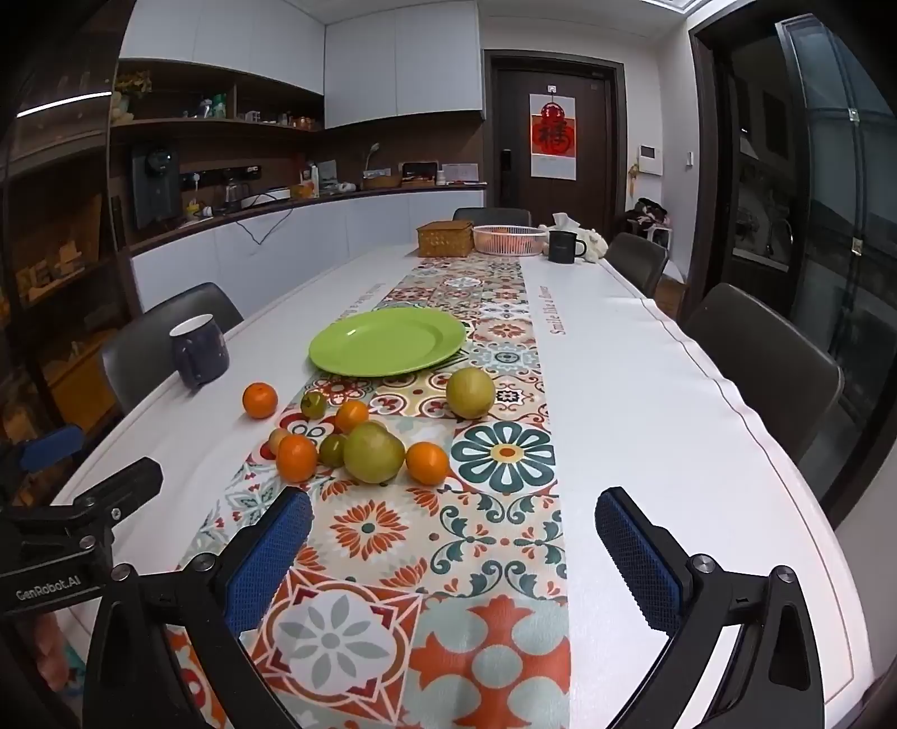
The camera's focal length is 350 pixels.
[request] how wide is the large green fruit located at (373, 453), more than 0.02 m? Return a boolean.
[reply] true
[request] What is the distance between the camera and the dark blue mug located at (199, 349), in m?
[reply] ~0.391 m
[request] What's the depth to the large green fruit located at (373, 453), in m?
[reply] ~0.251 m
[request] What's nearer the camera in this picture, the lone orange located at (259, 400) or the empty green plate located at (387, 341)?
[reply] the lone orange
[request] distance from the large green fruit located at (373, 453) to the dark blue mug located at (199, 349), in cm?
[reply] ~34.5 cm
